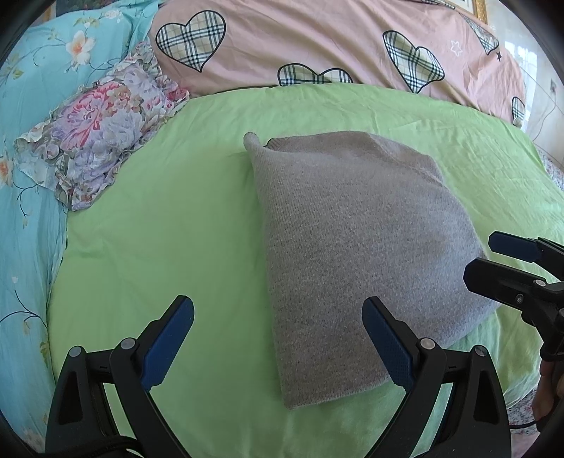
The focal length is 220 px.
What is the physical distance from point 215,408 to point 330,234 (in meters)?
0.17

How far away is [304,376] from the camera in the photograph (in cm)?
12.5

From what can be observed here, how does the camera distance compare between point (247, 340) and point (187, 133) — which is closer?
point (247, 340)

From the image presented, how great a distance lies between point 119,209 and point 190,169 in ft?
0.45

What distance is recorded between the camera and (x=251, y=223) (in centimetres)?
23.7

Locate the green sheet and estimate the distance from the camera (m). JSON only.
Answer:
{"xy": [158, 228], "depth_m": 0.247}

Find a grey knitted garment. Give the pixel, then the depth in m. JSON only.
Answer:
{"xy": [359, 253], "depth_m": 0.148}

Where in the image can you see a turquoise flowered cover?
(31, 87)

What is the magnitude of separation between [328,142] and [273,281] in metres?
0.21

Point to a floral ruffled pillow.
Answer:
[95,134]

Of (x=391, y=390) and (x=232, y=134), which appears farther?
(x=232, y=134)

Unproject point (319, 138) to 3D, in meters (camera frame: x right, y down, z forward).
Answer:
(0.059, -0.140, 0.284)

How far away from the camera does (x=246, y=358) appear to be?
0.15 m

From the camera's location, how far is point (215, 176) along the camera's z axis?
0.986 feet

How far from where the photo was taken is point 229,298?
185 mm

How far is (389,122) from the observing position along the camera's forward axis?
37.2 cm

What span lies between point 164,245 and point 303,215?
0.546 feet

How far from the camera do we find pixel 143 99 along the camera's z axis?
14.74 inches

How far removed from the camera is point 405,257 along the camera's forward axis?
0.485 ft

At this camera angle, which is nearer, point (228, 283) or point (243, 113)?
point (228, 283)

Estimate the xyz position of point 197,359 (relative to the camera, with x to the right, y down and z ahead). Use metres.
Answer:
(-0.067, 0.104, 0.153)
